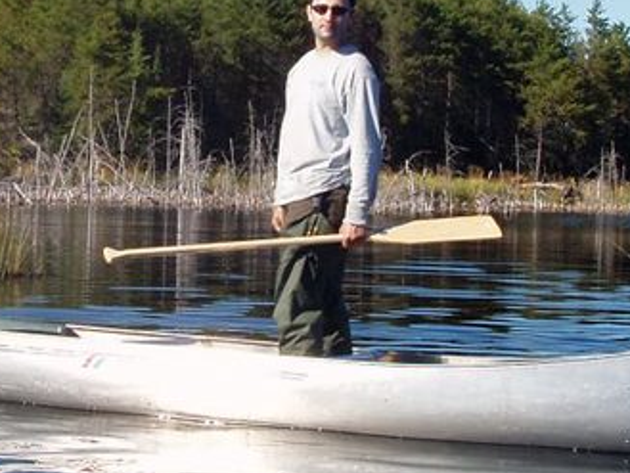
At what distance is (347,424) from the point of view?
7697 mm

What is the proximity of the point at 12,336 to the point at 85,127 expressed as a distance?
46.5 meters

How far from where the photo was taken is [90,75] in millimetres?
54052

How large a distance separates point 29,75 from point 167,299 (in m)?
44.5

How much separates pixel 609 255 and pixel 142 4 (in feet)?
135

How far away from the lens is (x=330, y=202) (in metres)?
7.59

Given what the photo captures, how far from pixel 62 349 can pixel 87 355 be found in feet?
0.52

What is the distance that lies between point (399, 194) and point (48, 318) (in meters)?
30.4

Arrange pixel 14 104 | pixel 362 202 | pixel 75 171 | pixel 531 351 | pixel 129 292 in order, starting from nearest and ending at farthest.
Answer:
1. pixel 362 202
2. pixel 531 351
3. pixel 129 292
4. pixel 75 171
5. pixel 14 104

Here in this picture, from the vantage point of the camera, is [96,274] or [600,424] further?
[96,274]

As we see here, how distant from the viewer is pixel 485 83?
6661 centimetres

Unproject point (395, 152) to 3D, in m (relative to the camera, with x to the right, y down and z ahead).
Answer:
(3.10, -3.26, 61.71)

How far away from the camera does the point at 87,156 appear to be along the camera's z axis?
51.7m

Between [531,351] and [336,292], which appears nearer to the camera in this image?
[336,292]

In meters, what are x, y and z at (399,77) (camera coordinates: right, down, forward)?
(3.26, -6.17, 62.02)

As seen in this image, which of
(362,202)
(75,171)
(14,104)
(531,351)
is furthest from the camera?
(14,104)

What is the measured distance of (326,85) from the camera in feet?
24.4

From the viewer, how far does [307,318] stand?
7780 mm

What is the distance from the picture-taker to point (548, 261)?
941 inches

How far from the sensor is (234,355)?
7.82 meters

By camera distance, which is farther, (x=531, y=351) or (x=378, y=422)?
(x=531, y=351)

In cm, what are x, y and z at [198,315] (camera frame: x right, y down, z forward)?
(-102, 69, 1396)

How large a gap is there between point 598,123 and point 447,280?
49.7 m
